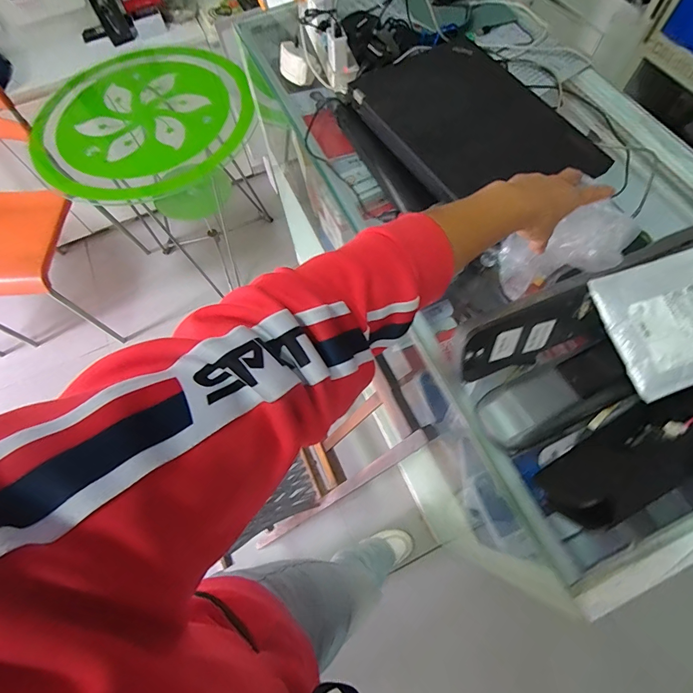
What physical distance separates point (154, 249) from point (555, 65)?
1.601m

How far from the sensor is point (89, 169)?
1.065 metres

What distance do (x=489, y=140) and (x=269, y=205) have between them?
5.080ft

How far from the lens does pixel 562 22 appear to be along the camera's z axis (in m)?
1.413

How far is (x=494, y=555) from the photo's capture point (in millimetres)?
1189

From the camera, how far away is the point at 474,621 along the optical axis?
1155mm

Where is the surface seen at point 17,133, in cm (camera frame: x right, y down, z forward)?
(-108.9, -70.4, 122.2)

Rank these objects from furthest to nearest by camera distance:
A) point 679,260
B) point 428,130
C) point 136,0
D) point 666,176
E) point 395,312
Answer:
point 136,0
point 666,176
point 428,130
point 679,260
point 395,312

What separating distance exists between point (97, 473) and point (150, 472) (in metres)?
0.016

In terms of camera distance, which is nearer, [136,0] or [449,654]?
[449,654]

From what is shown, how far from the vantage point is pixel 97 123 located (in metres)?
1.080

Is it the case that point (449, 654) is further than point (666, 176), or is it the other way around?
point (449, 654)

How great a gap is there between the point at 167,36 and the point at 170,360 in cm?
175.1

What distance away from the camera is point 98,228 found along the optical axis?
1668 millimetres

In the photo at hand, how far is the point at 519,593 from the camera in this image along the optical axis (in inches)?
45.31

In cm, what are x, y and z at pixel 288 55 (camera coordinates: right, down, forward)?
(-10.8, -54.1, 68.7)

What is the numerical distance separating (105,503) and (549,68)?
0.907 metres

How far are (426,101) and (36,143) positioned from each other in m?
1.144

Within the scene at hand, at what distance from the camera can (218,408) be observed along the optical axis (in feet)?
0.521

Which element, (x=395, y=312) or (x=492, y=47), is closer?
(x=395, y=312)

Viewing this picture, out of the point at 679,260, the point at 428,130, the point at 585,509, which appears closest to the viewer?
the point at 585,509

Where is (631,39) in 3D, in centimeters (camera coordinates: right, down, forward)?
(97.7, -105.1, 126.6)

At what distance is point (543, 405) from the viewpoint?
409mm
